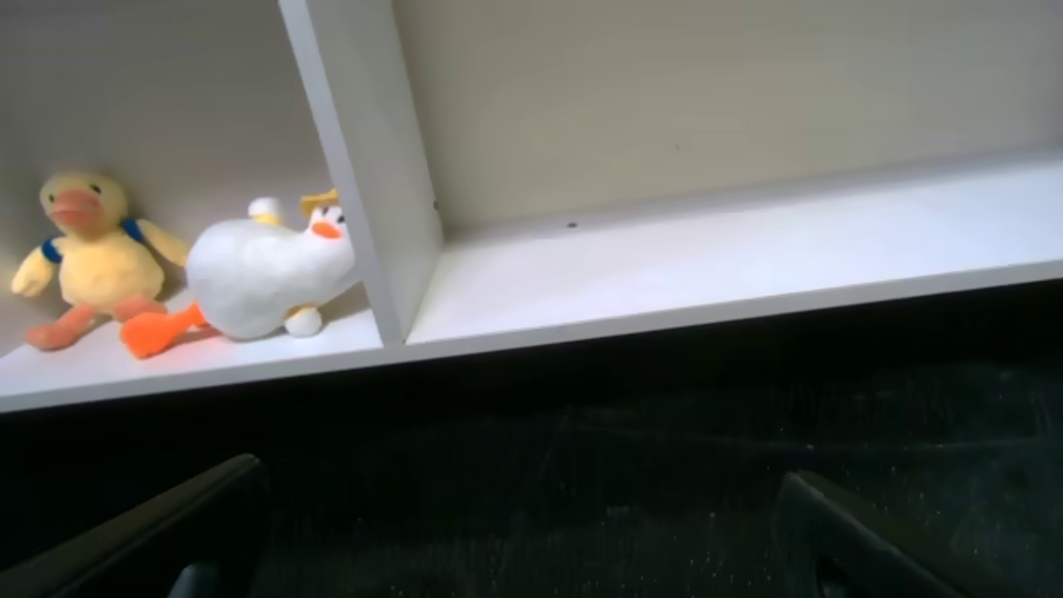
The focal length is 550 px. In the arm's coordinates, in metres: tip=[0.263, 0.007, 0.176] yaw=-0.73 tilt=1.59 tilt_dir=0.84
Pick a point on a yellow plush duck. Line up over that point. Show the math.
Yellow plush duck: pixel (105, 263)
Where the gripper would land: below the picture
Gap right in the picture ≈ -0.329 m
Gap up in the picture ≈ 0.288 m
Picture right, in the arm's axes = (cos(yaw), sin(yaw)) = (cos(-0.73), sin(-0.73)) = (0.745, -0.667)
Picture up, in the arm's axes = (-sin(yaw), cos(yaw)) = (0.667, 0.745)
Move = gap right · picture right + gap up · picture up = -0.329 · (0.745, -0.667) + 0.288 · (0.667, 0.745) = (-0.053, 0.434) m
Target = tip + move = (0.263, 0.007) + (-0.053, 0.434) = (0.210, 0.441) m
Length of the move = √((-0.053)² + 0.434²) = 0.437 m
Already lined up (within 0.02 m)? 0.437 ≥ 0.02, so no
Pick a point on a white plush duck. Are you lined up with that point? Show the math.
White plush duck: pixel (271, 271)
Where the gripper would land: below the picture
Gap right in the picture ≈ -0.168 m
Gap up in the picture ≈ 0.222 m
Picture right, in the arm's axes = (cos(yaw), sin(yaw)) = (cos(-0.73), sin(-0.73)) = (0.745, -0.667)
Picture up, in the arm's axes = (-sin(yaw), cos(yaw)) = (0.667, 0.745)
Move = gap right · picture right + gap up · picture up = -0.168 · (0.745, -0.667) + 0.222 · (0.667, 0.745) = (0.023, 0.277) m
Target = tip + move = (0.263, 0.007) + (0.023, 0.277) = (0.286, 0.284) m
Length of the move = √(0.023² + 0.277²) = 0.278 m
Lined up (within 0.02 m)? 0.278 ≥ 0.02, so no
